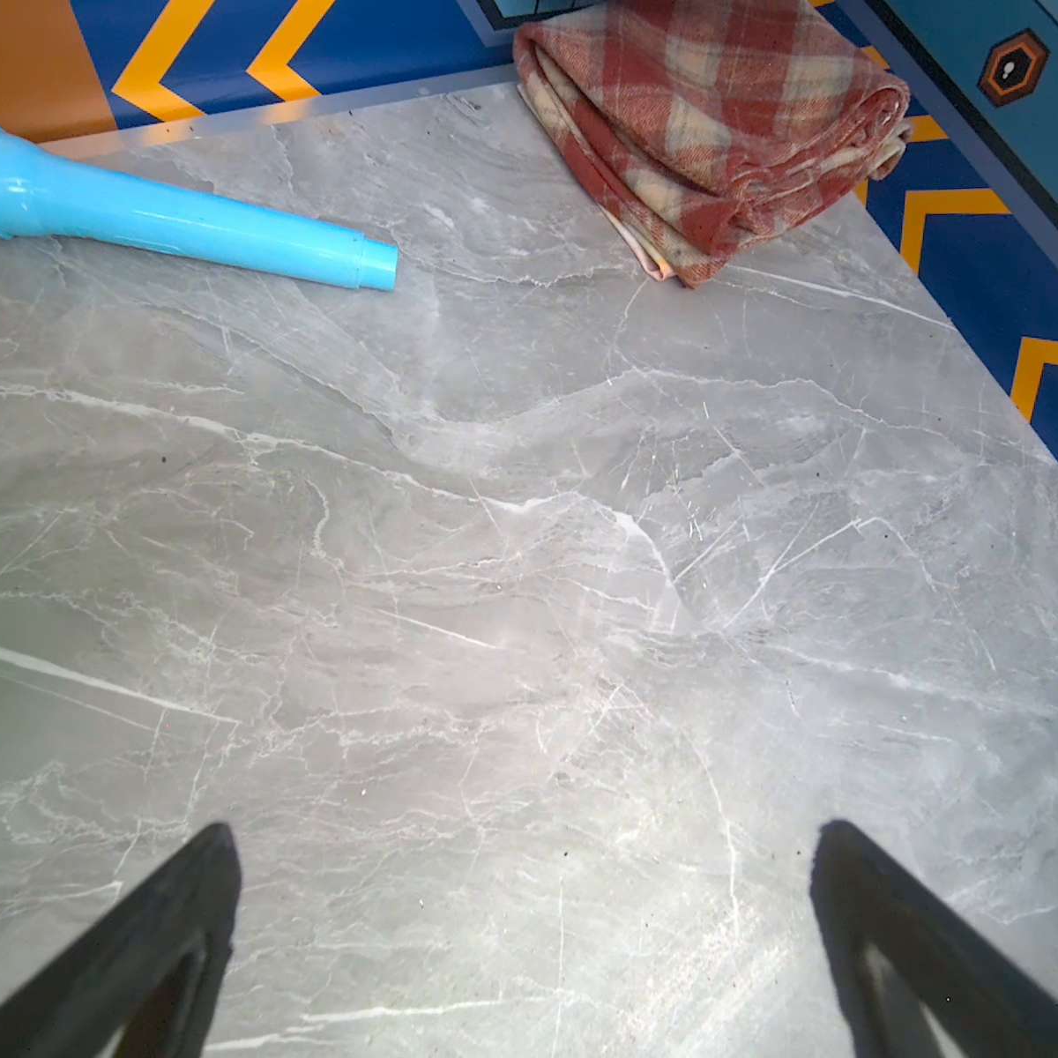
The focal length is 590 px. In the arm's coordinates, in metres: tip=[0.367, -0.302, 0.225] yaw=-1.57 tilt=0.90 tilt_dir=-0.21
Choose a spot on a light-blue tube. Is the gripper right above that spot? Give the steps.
Light-blue tube: pixel (145, 214)
Going straight down, the gripper lands at: (411, 817)
Error right in the picture ≈ -0.162 m
Error up in the picture ≈ 0.271 m
Picture right, in the arm's axes = (cos(yaw), sin(yaw)) = (cos(-1.57), sin(-1.57)) = (0.001, -1.000)
Picture up, in the arm's axes = (-sin(yaw), cos(yaw)) = (1.000, 0.001)
Move = error right × picture right + error up × picture up = -0.162 × (0.001, -1.000) + 0.271 × (1.000, 0.001) = (0.271, 0.162) m
Goal = tip + move = (0.367, -0.302) + (0.271, 0.162) = (0.638, -0.140) m
Distance to move = √(0.271² + 0.162²) = 0.316 m
Lined up (within 0.02 m)? 0.316 ≥ 0.02, so no
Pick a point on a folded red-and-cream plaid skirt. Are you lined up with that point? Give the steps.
Folded red-and-cream plaid skirt: pixel (713, 120)
Going straight down, the gripper lands at: (411, 817)
Error right in the picture ≈ 0.164 m
Error up in the picture ≈ 0.400 m
Picture right, in the arm's axes = (cos(yaw), sin(yaw)) = (cos(-1.57), sin(-1.57)) = (0.001, -1.000)
Picture up, in the arm's axes = (-sin(yaw), cos(yaw)) = (1.000, 0.001)
Move = error right × picture right + error up × picture up = 0.164 × (0.001, -1.000) + 0.400 × (1.000, 0.001) = (0.400, -0.164) m
Goal = tip + move = (0.367, -0.302) + (0.400, -0.164) = (0.767, -0.466) m
Distance to move = √(0.400² + (-0.164)²) = 0.432 m
Lined up (within 0.02 m)? 0.432 ≥ 0.02, so no
